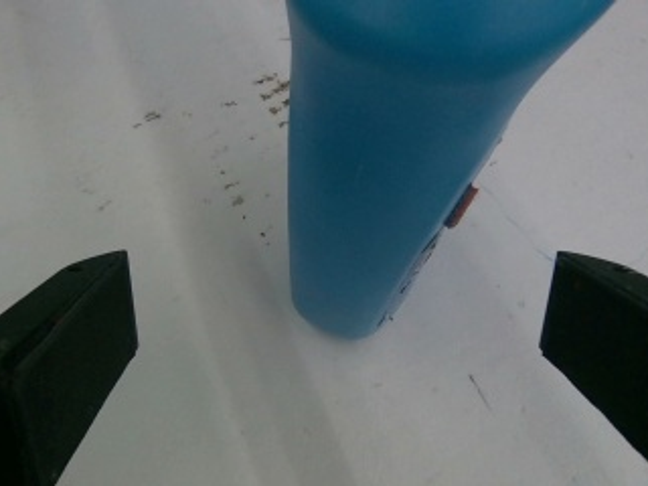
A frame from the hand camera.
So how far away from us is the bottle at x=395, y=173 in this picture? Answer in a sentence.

The camera sees the bottle at x=395, y=173 at a depth of 8.4 centimeters.

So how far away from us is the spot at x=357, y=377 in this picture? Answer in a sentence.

The camera sees the spot at x=357, y=377 at a depth of 18.8 centimeters.

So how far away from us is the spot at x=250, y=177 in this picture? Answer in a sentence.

The camera sees the spot at x=250, y=177 at a depth of 22.6 centimeters.

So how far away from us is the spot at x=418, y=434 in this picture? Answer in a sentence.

The camera sees the spot at x=418, y=434 at a depth of 18.0 centimeters.

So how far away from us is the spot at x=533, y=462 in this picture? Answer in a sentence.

The camera sees the spot at x=533, y=462 at a depth of 17.8 centimeters.

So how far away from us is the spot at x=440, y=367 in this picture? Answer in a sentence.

The camera sees the spot at x=440, y=367 at a depth of 19.2 centimeters.

